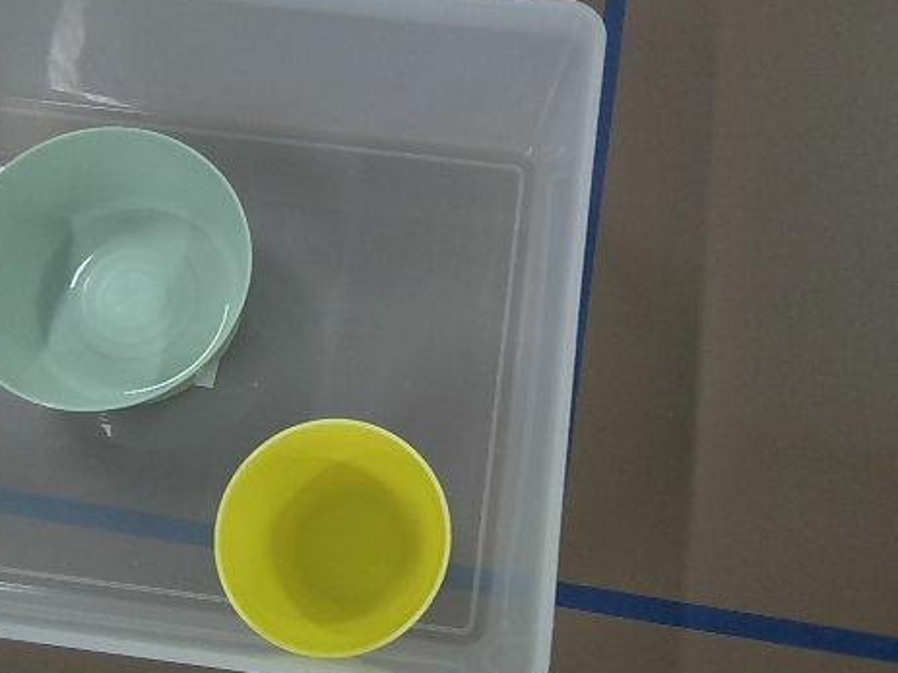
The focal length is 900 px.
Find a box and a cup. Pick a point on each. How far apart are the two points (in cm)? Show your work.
Box: pixel (268, 12), depth ≈ 34.4 cm
Cup: pixel (334, 540), depth ≈ 37.0 cm
Gap across the image ≈ 20.7 cm
Depth gap = 37.0 − 34.4 = 2.6 cm
Distance = √(gap across the image² + depth gap²) = √(20.7² + 2.6²) = 20.9 cm
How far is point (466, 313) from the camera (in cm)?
39.8
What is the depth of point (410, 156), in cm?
41.5
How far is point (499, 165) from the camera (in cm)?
41.4
